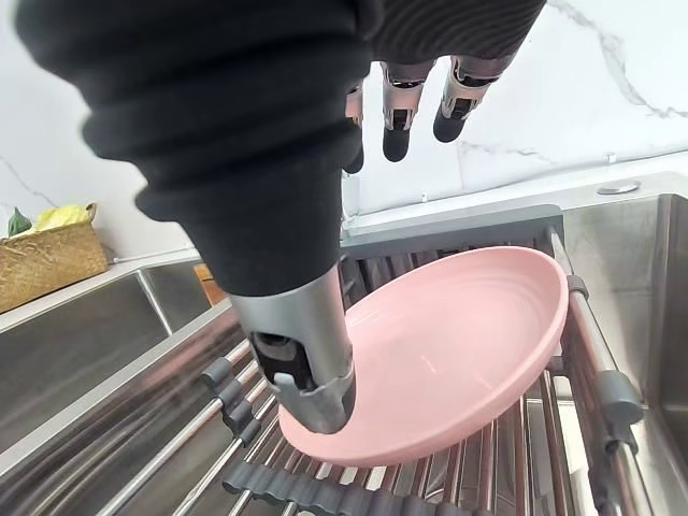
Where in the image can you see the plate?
(452, 344)

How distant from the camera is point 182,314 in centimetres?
60.7

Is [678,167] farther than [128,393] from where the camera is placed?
Yes

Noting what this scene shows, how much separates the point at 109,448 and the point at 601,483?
0.230m

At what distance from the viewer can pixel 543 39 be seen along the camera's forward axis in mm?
345

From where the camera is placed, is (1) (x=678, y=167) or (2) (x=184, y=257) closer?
(1) (x=678, y=167)

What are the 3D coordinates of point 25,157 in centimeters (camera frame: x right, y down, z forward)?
(-67.4, -24.9, 69.3)

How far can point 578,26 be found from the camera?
0.331 meters

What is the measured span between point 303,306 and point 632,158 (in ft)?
1.465

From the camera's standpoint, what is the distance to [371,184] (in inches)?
18.02

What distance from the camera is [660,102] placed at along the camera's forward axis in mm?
321

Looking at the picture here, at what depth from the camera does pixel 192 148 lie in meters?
0.044

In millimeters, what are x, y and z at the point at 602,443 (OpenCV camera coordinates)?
(85, 54, 102)

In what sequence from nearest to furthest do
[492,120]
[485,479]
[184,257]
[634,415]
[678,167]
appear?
1. [634,415]
2. [485,479]
3. [678,167]
4. [492,120]
5. [184,257]

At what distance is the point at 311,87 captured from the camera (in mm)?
45

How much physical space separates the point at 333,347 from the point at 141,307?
24.77 inches

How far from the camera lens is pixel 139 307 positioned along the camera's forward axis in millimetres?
587

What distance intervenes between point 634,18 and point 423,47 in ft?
1.404
